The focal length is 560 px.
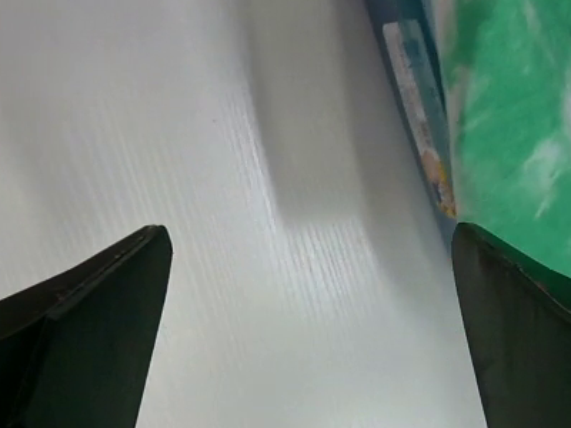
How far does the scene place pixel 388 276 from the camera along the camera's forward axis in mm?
378

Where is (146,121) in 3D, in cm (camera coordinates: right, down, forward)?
(-7.7, -5.2, 31.1)

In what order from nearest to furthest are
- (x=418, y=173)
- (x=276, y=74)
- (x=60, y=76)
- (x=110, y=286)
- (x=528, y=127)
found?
(x=110, y=286), (x=528, y=127), (x=60, y=76), (x=276, y=74), (x=418, y=173)

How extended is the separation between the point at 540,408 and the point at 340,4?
0.958 feet

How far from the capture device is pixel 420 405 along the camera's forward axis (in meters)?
0.40

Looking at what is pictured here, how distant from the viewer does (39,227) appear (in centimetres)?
30.2

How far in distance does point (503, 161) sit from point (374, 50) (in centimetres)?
14.9

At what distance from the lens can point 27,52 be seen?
286mm

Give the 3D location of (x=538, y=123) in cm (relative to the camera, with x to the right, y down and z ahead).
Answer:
(10.6, -3.8, 22.7)

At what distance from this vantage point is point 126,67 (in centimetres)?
30.3

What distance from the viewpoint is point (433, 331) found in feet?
1.30

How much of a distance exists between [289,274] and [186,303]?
65 mm

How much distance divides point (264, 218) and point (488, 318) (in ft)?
0.76

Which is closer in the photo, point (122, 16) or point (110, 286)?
point (110, 286)

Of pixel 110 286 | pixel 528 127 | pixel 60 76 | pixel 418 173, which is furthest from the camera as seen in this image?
pixel 418 173

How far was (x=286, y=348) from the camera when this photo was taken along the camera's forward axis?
362 millimetres

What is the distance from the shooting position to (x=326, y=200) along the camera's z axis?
354 mm

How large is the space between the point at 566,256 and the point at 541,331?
0.18 metres

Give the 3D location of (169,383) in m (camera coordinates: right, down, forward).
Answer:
(-0.068, 0.099, 0.340)

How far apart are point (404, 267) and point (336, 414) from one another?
0.11m

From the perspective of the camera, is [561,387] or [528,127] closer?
[561,387]

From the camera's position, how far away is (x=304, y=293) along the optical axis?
1.180 ft

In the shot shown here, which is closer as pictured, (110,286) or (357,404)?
(110,286)
